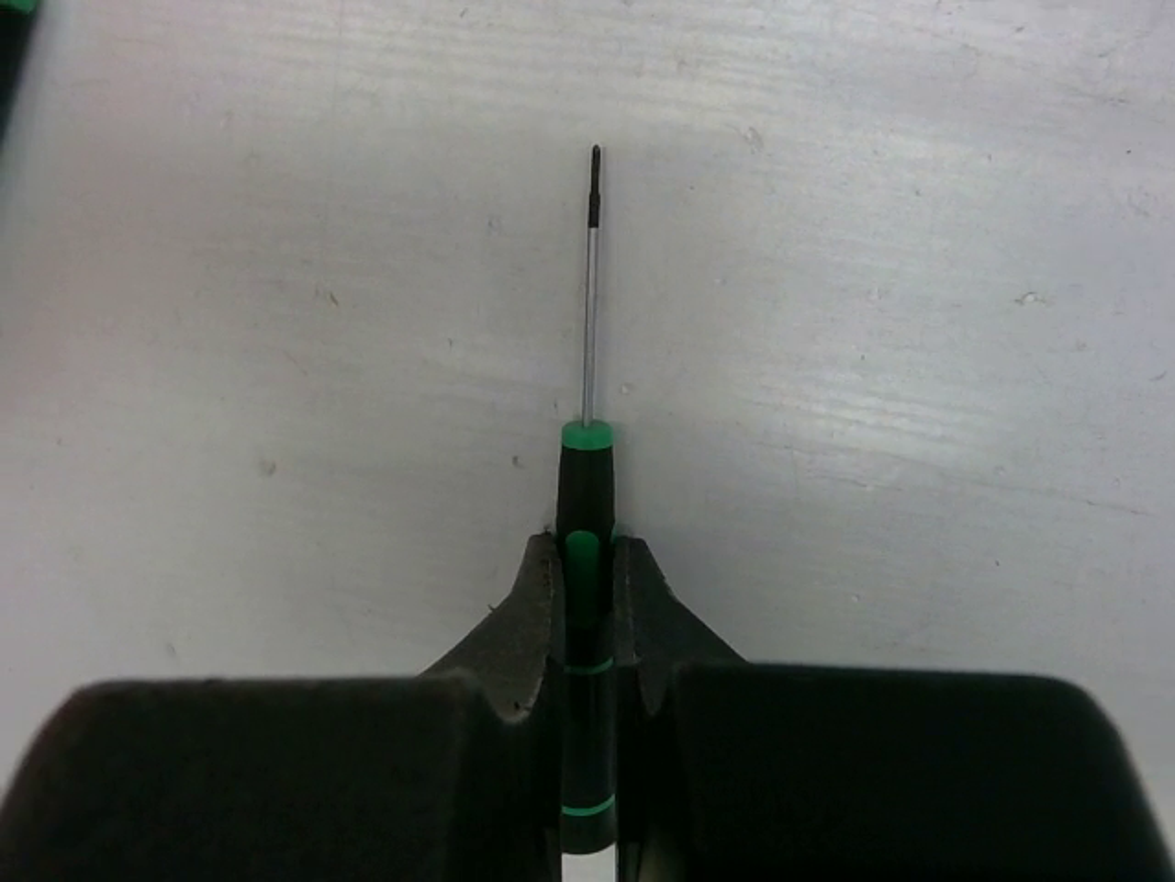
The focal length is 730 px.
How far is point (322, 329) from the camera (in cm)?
13.9
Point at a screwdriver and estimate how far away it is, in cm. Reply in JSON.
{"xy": [584, 509], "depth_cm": 13.9}
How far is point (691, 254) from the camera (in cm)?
13.0
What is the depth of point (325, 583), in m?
0.158
